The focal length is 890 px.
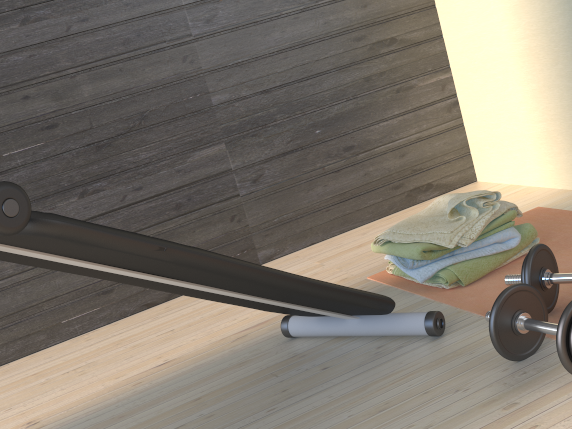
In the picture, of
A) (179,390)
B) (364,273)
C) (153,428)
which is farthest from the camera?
(364,273)

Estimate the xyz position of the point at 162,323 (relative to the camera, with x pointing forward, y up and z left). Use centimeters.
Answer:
(304, -37, 42)

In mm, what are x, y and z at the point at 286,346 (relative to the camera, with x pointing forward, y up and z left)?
(2493, -371, -2)

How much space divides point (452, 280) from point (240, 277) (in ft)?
3.07

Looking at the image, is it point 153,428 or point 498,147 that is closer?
point 153,428

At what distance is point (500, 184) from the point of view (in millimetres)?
3610

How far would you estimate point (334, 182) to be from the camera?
3.52 m

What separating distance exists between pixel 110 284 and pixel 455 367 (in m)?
1.55

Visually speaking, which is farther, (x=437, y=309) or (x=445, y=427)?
(x=437, y=309)

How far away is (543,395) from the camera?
1.80 meters

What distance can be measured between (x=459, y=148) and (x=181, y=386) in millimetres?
1816

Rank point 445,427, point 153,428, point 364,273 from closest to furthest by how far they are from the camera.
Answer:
point 445,427
point 153,428
point 364,273

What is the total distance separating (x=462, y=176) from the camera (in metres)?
3.74

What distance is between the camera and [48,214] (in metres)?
1.44

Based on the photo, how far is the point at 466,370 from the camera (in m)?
2.02

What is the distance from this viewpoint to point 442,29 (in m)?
3.64

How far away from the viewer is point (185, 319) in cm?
302

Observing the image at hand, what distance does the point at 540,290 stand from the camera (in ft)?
7.04

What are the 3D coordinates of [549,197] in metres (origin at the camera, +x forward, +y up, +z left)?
(3.22, 0.06, -0.96)

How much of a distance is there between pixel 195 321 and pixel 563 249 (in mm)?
1203

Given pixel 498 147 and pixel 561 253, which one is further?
pixel 498 147

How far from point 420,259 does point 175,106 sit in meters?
1.17

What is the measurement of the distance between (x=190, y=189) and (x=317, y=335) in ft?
3.39
